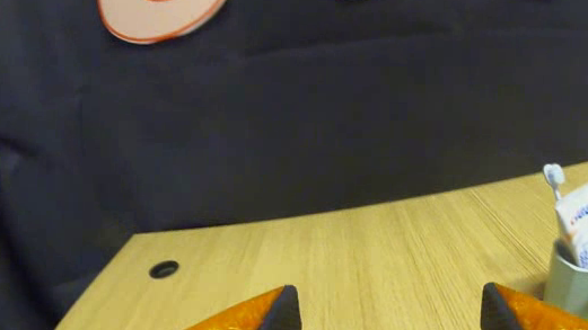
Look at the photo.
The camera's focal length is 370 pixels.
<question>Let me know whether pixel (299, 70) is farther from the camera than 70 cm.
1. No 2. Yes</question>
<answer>1</answer>
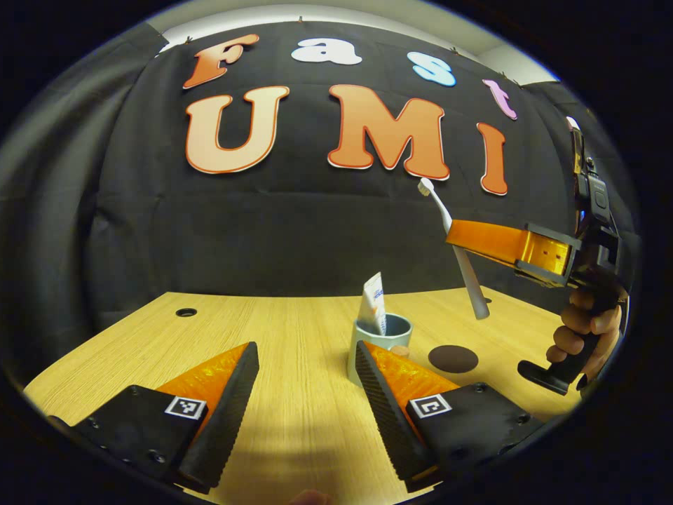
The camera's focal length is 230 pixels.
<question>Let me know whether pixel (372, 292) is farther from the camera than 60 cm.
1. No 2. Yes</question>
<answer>1</answer>
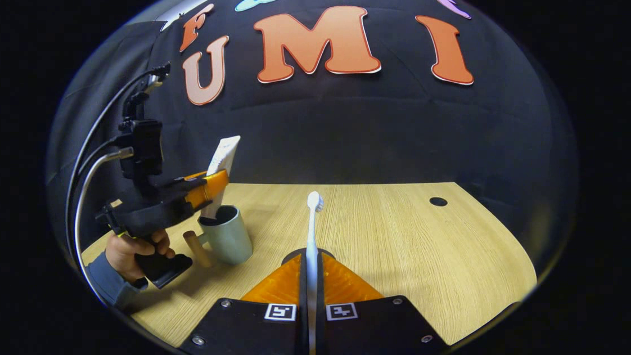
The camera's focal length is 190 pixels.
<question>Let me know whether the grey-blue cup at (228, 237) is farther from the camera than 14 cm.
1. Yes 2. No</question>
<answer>1</answer>
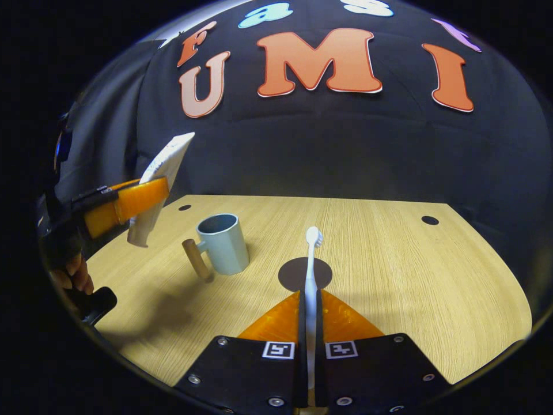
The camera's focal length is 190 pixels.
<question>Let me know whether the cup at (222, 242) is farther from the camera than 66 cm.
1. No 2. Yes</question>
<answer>1</answer>
